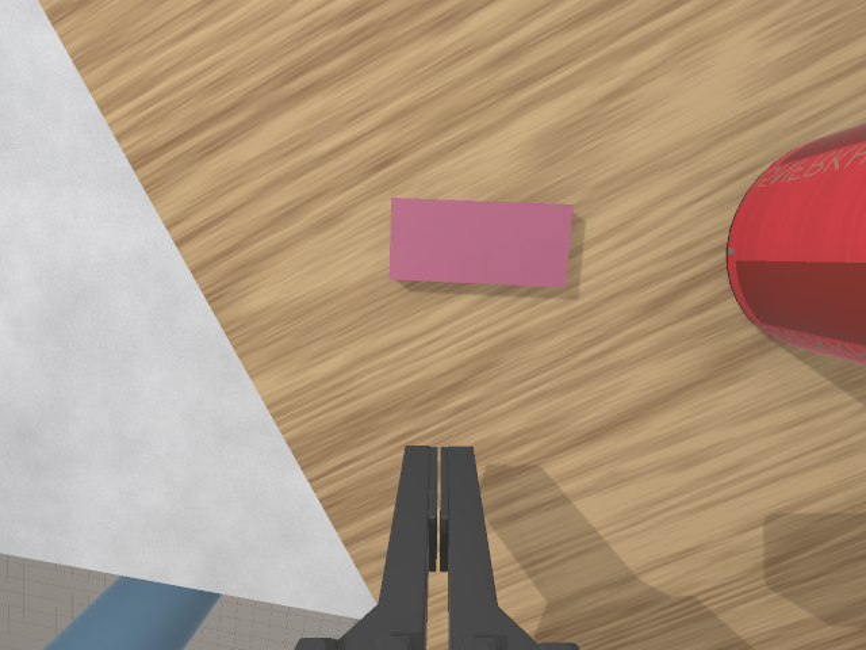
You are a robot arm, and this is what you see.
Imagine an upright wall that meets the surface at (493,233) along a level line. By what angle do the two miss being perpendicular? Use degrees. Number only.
0

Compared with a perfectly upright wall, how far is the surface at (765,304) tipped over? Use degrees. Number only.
0

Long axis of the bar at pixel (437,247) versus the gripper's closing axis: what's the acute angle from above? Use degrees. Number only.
2

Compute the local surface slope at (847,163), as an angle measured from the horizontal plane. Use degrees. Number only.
90

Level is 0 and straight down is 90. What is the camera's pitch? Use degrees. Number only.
80

